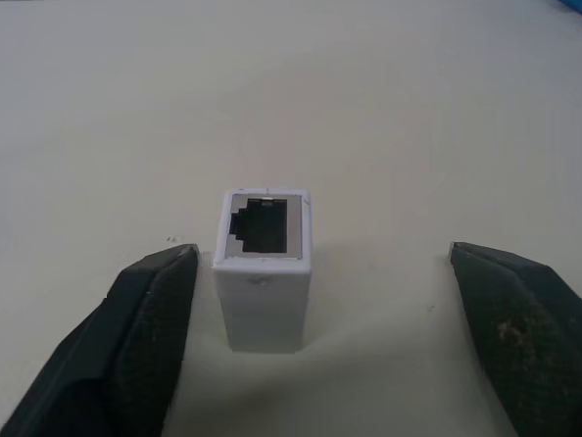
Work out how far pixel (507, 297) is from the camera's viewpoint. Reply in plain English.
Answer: I'd say 7.3 cm.
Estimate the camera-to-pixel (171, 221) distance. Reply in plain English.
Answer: Close to 11.6 cm.
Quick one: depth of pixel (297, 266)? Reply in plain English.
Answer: Approximately 7.5 cm.
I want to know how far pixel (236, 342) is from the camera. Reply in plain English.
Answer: Pixel (236, 342) sits about 9.1 cm away.
